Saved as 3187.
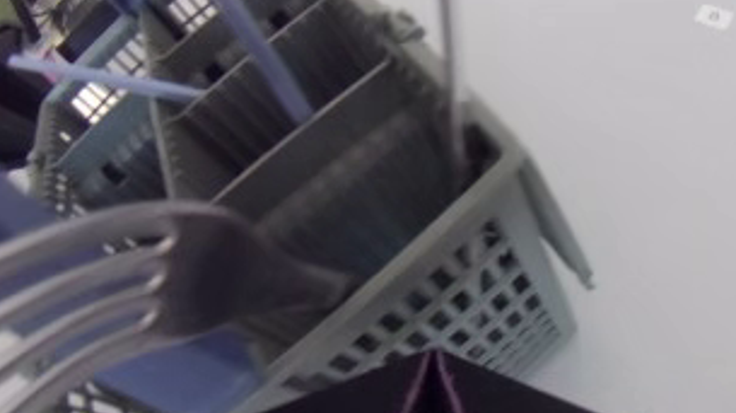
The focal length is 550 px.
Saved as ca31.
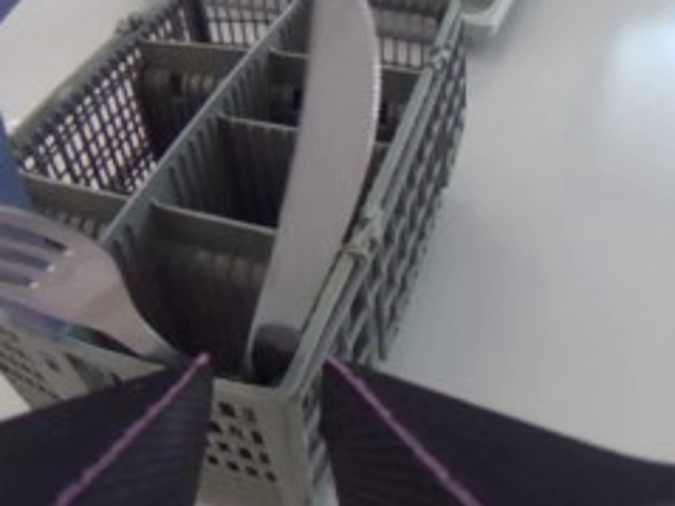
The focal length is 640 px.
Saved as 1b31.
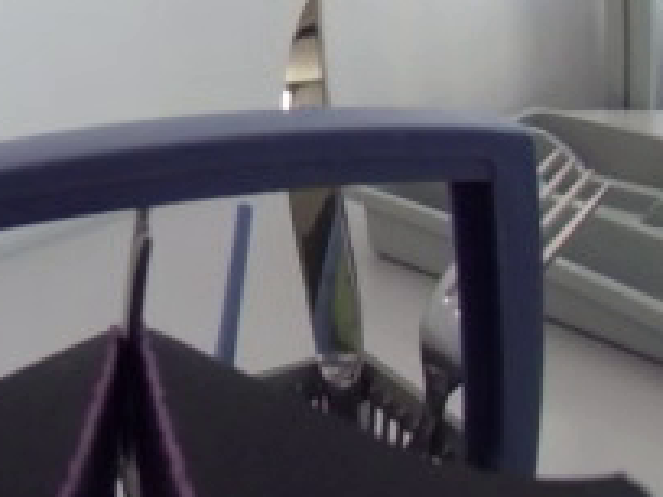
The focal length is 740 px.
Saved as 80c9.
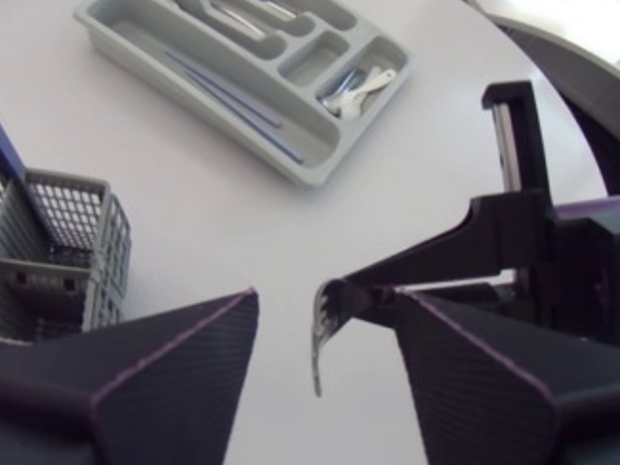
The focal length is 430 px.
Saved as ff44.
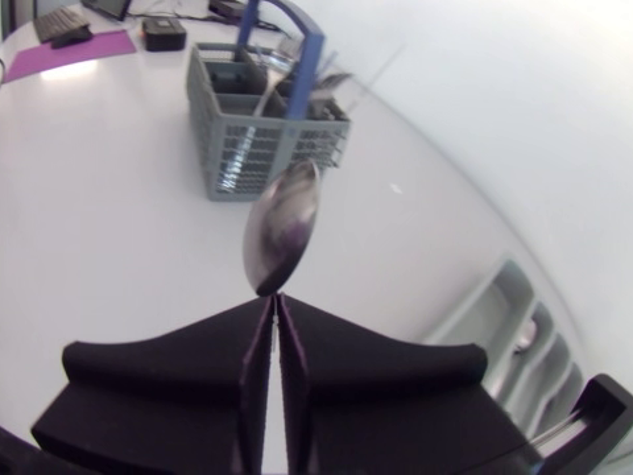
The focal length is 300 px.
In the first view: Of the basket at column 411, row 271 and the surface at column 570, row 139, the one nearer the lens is the basket at column 411, row 271.
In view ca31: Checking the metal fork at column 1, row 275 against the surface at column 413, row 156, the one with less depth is the metal fork at column 1, row 275.
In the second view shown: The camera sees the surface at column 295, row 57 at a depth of 268 mm.
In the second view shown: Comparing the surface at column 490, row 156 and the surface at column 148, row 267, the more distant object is the surface at column 490, row 156.
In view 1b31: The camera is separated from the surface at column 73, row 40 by 621 mm.
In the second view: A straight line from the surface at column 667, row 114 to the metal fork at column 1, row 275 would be 432 mm long.
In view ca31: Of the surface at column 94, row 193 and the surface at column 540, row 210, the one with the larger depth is the surface at column 540, row 210.
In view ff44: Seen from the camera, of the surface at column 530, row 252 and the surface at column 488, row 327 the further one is the surface at column 530, row 252.
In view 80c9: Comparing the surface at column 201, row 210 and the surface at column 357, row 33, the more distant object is the surface at column 357, row 33.
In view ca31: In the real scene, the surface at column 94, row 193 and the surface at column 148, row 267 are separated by 34 mm, point to point.
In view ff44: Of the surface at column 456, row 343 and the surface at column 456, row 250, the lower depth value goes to the surface at column 456, row 343.
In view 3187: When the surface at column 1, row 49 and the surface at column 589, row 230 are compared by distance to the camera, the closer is the surface at column 589, row 230.
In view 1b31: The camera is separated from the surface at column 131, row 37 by 661 mm.
